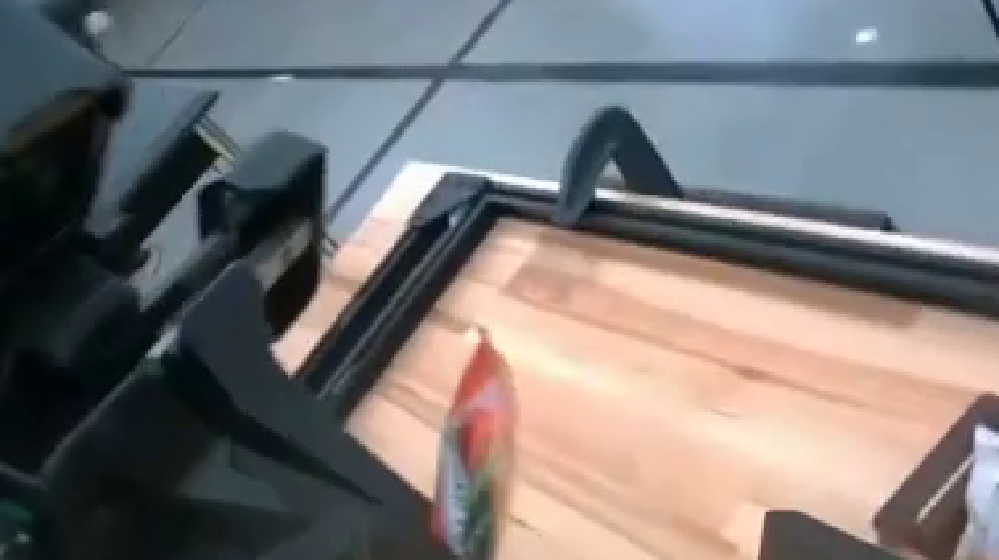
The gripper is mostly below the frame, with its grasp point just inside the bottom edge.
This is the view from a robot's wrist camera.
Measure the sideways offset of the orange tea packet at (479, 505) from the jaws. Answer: Left by 1.3 centimetres.
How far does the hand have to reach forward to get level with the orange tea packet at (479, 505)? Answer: About 3.6 centimetres.
